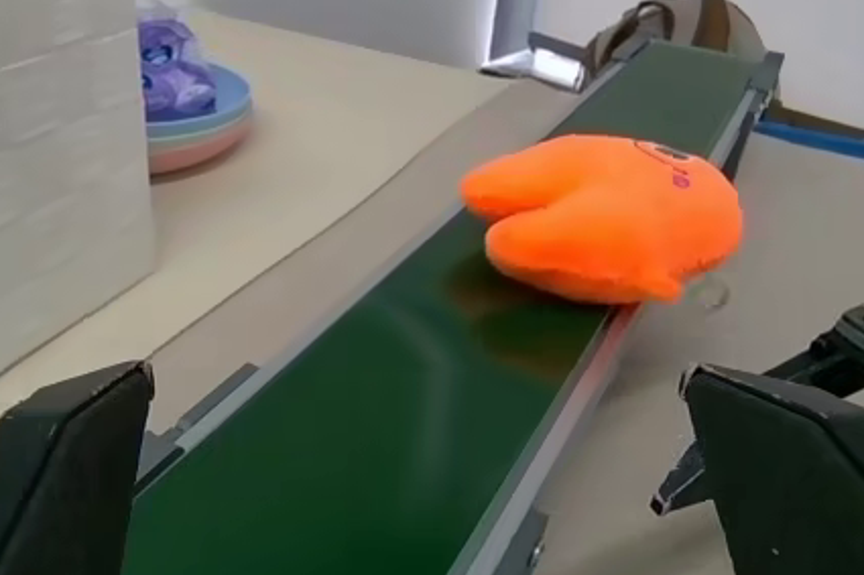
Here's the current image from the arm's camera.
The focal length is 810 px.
Let's figure out how wide the orange plush fish near 602,220 is.
Answer:
Roughly 10 cm.
What depth would a depth sensor at the camera report for the orange plush fish near 602,220?
Answer:
Roughly 29 cm.
Compute the depth of the green belt near 295,545 in camera coordinates.
Answer:
Roughly 20 cm.
